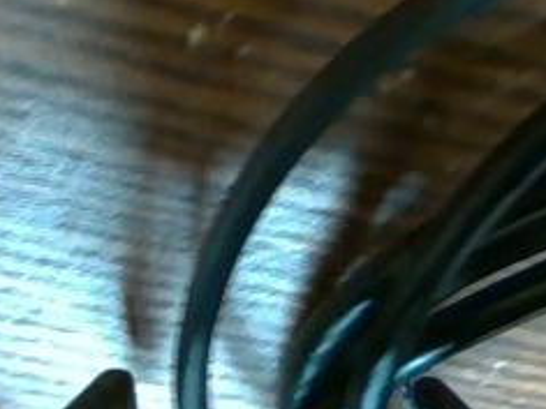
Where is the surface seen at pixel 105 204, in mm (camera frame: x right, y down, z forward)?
(-19, 0, 87)

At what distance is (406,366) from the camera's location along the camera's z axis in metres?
0.092

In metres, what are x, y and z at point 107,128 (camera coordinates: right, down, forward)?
(-0.018, -0.008, 0.082)

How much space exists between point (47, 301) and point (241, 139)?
0.034 m

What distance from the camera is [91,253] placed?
0.092 metres

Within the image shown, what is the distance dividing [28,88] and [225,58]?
2.1 centimetres

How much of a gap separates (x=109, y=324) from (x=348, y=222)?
3.4 cm

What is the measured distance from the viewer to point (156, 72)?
0.255 feet

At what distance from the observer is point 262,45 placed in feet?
0.249

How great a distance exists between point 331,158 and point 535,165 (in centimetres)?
2.2

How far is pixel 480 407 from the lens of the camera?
0.106 m

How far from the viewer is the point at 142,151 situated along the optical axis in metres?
0.083

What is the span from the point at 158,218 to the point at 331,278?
2.2 cm

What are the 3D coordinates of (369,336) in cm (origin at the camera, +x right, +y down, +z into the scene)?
(1.1, 1.5, 9.1)

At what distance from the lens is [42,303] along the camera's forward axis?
0.096 meters

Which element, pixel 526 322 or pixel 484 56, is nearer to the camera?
pixel 484 56

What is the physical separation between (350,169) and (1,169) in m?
0.039

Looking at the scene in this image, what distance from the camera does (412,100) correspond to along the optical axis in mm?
79

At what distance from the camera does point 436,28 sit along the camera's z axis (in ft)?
0.239
